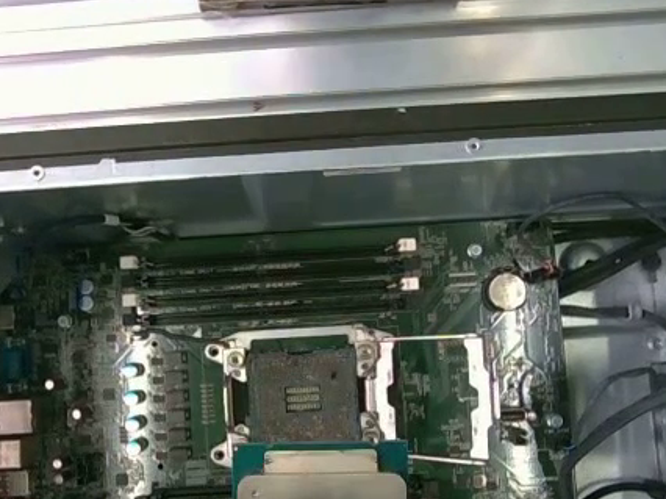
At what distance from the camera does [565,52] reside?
0.387m

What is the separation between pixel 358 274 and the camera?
34.0cm

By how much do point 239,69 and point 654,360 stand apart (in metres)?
0.293

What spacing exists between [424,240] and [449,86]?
0.100 m

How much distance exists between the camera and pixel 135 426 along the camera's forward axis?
0.315 metres

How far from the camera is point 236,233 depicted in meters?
0.340

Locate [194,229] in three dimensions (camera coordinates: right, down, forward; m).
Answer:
(-0.076, -0.011, 0.336)

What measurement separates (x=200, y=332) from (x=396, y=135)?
181 mm

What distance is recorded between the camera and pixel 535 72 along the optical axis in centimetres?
38.4

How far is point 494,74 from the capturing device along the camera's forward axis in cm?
38.5

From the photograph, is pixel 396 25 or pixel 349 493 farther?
pixel 396 25

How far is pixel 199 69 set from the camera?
0.379 metres

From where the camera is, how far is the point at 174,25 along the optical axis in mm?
383

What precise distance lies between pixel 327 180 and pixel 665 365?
9.19 inches

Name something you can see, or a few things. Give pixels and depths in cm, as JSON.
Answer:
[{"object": "cpu cover", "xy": [482, 390], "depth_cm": 33.0}]

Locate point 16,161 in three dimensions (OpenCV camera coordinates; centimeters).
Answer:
(-10.1, -2.8, 19.2)

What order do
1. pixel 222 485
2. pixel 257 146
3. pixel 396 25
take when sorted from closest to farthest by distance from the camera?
pixel 257 146 → pixel 222 485 → pixel 396 25

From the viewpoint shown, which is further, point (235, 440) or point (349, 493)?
point (235, 440)
